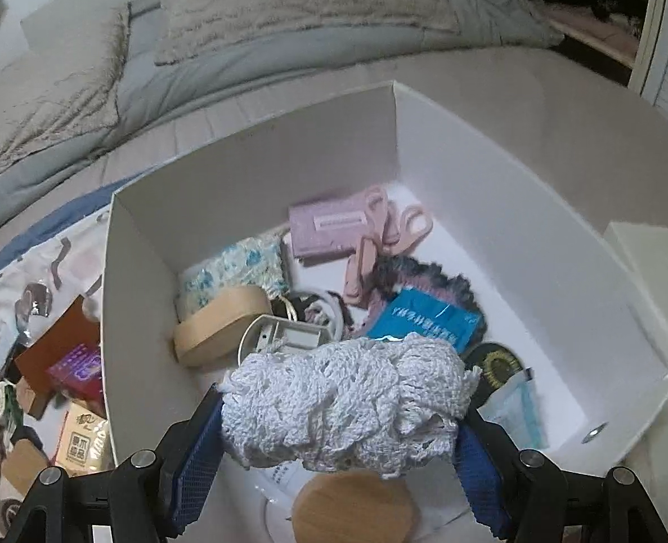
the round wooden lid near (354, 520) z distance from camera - 14.9 centimeters
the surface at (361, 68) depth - 62.4 centimeters
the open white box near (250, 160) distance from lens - 27.8 centimeters
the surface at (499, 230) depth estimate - 23.5 centimeters
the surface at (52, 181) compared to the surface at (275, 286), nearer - The surface at (275, 286)
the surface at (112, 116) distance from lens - 53.7 centimeters
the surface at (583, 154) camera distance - 40.3 centimeters
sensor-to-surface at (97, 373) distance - 22.3 centimeters
